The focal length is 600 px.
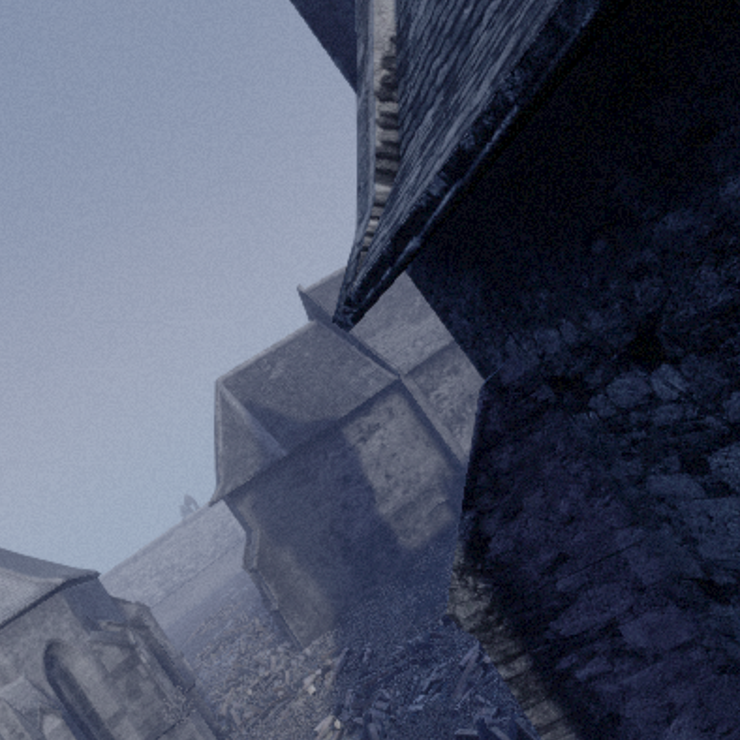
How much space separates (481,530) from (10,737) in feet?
56.5

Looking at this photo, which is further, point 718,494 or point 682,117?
point 718,494

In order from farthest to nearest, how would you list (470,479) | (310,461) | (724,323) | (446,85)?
1. (310,461)
2. (470,479)
3. (446,85)
4. (724,323)

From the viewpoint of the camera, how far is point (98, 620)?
20.8 m

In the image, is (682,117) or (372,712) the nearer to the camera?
(682,117)

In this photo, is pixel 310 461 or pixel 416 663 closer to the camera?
pixel 416 663

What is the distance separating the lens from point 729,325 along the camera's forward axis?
2701mm

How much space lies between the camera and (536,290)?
3.55 meters

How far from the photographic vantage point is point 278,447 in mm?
24393

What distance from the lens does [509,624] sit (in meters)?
4.28

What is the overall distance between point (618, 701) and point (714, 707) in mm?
596

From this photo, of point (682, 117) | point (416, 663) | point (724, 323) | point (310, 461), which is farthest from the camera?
point (310, 461)

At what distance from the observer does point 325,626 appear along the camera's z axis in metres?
25.2

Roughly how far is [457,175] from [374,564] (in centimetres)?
2366

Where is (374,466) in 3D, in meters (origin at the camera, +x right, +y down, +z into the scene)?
(0.20, 4.15, 25.70)

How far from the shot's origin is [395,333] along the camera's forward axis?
92.6 feet

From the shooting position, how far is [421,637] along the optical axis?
58.3 feet

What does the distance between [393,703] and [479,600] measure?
12.7 metres

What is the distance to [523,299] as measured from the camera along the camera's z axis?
368cm

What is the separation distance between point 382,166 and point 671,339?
2248 mm

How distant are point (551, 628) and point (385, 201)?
3.18 metres

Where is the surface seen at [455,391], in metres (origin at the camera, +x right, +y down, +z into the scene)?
(3.86, 0.99, 27.17)

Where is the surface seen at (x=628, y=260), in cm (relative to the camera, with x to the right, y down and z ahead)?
(126, -54, 294)
